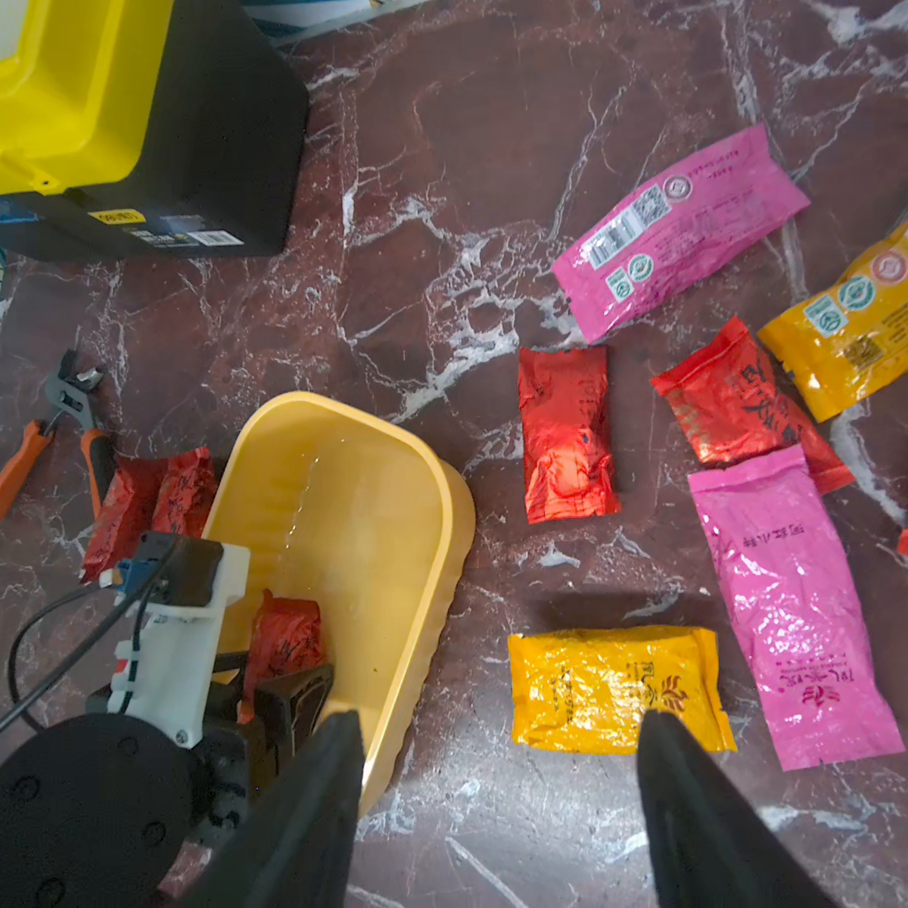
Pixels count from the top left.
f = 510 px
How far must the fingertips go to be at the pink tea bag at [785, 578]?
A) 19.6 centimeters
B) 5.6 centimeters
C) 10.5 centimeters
A)
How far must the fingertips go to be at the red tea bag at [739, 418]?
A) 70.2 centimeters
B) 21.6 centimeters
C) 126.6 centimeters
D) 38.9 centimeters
B)
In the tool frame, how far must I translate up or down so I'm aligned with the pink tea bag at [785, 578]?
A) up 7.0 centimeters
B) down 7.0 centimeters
B)
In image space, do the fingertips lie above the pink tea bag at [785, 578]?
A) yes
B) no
B)
